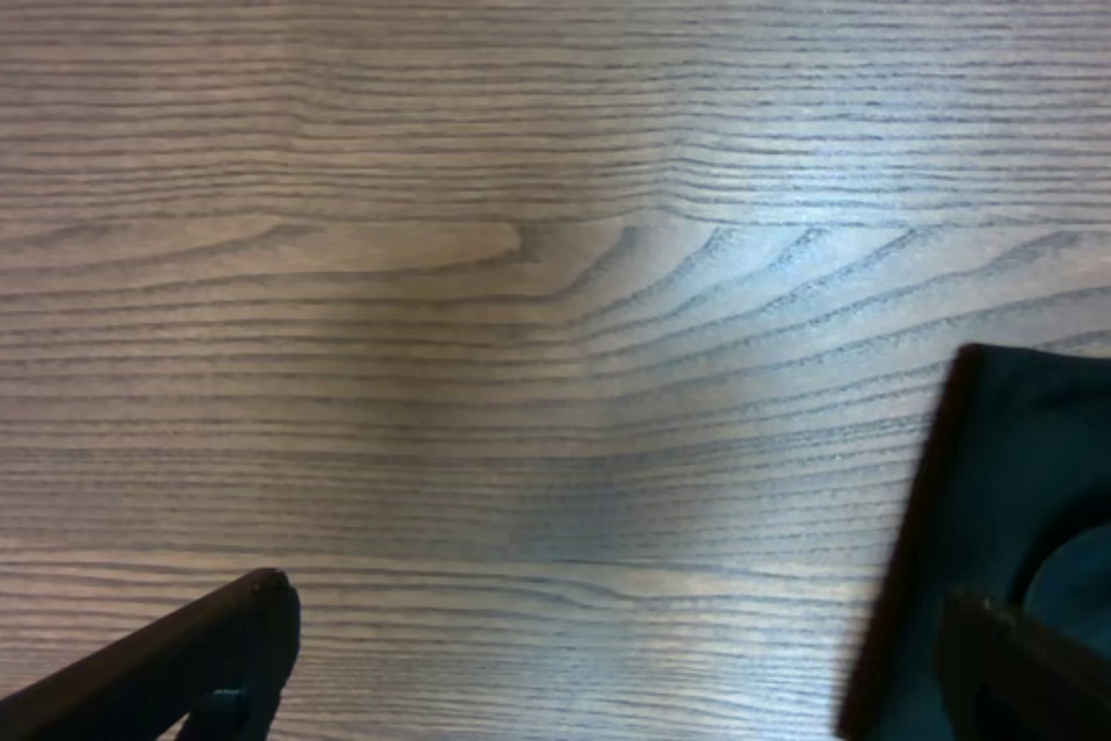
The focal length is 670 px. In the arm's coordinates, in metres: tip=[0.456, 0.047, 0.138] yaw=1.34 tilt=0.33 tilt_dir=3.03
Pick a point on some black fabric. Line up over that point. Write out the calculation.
Black fabric: pixel (1085, 453)
Spot straight below the gripper: (634, 415)
Error right in the image: about 0.154 m
Error up in the image: about -0.010 m
Image right, in the arm's axes = (cos(yaw), sin(yaw)) = (cos(1.34), sin(1.34)) = (0.229, 0.973)
Image up, in the arm's axes = (-sin(yaw), cos(yaw)) = (-0.973, 0.229)
Move = error right * image right + error up * image up = 0.154 * (0.229, 0.973) + (-0.010) * (-0.973, 0.229) = (0.045, 0.148) m
New position = tip + move = (0.456, 0.047) + (0.045, 0.148) = (0.501, 0.195) m
Length of the move = sqrt(0.045^2 + 0.148^2) = 0.155 m
Lined up already (within 0.02 m)? 0.155 >= 0.02, so no
